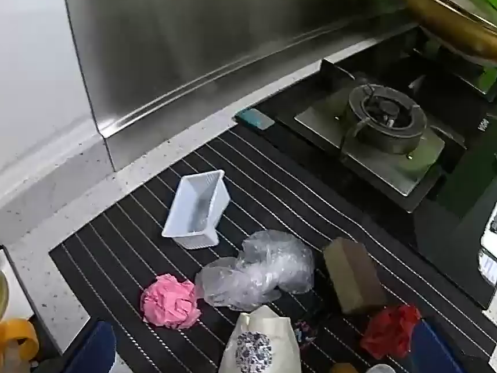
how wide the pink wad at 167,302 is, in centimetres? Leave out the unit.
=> 5.0
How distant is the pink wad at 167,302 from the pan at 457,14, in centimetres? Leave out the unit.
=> 63.3
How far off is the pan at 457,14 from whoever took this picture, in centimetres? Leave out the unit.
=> 47.8
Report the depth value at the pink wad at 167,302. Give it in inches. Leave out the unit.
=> 11.5
